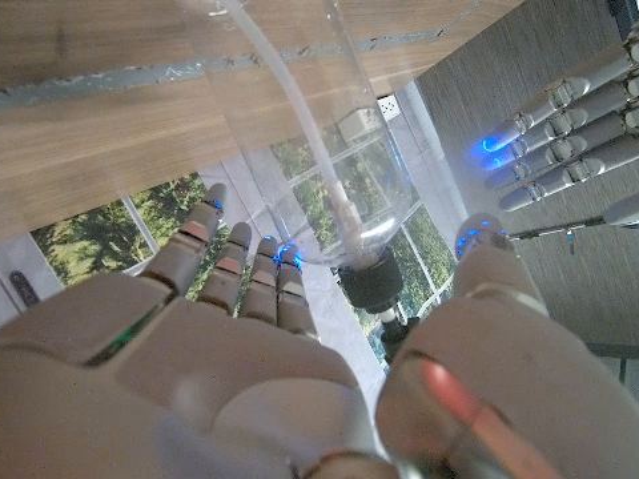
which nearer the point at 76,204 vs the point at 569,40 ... point at 76,204
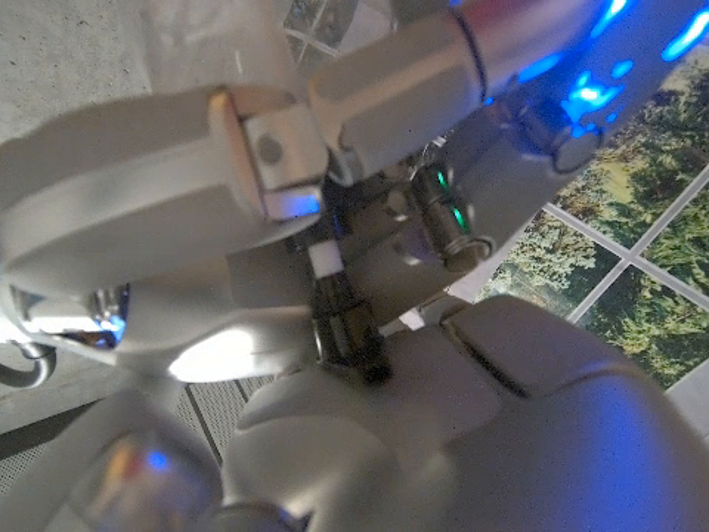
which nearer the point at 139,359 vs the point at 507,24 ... point at 507,24
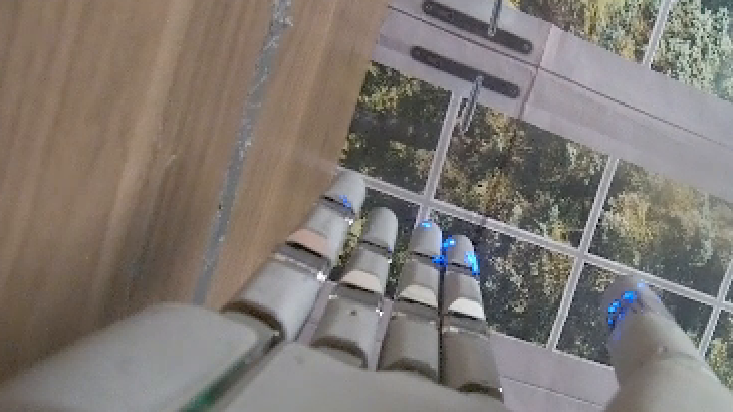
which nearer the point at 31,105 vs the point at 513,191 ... point at 31,105
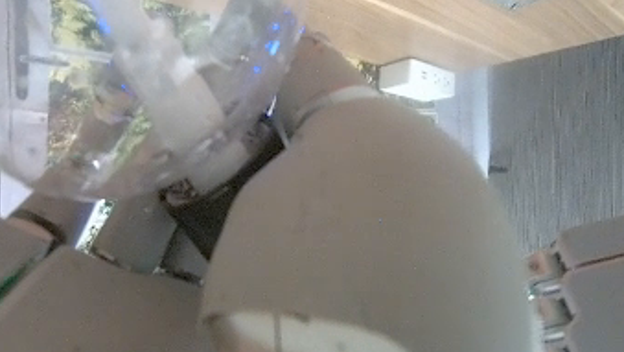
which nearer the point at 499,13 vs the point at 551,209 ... point at 499,13
